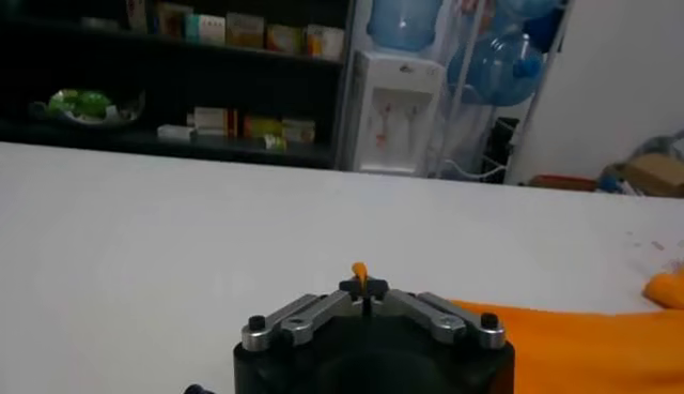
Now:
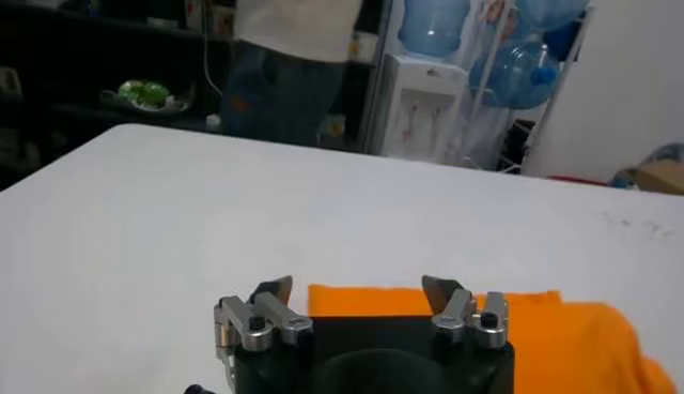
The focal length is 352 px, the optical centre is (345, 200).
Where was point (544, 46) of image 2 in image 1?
[525, 36]
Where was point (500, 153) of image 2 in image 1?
[484, 154]
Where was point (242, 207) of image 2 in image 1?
[94, 268]
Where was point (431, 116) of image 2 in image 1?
[407, 117]
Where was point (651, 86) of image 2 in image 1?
[635, 77]
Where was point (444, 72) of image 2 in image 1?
[418, 68]
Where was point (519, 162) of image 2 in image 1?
[505, 162]
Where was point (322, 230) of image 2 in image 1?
[218, 303]
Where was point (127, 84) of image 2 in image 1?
[60, 93]
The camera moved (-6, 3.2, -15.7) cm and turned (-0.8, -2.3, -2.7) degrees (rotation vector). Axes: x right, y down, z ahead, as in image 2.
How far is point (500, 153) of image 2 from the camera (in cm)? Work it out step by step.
Same point in image 1: (484, 154)
Lens distortion: small
Without the rotation = (484, 154) rotated by (0.8, 2.3, 2.7) degrees = (503, 155)
Shift in x = 503 - 500 = 3 px, too small to triangulate
Estimated depth ≈ 198.6 cm
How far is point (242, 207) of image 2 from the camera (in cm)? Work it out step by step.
Same point in image 1: (94, 268)
Lens distortion: small
Without the rotation = (94, 268) rotated by (0.8, 2.3, 2.7) degrees = (113, 250)
Shift in x = 113 - 242 = -129 px
Pixels from centre = 113 - 345 = -232 px
Depth = (focal length · move right - pixels from centre · move ahead) / shift = (352 · (-6) - (-232) · (-15.7)) / (-129) = (-2112 - 3642.4) / (-129) = -5754.4 / (-129) = 44.6 cm
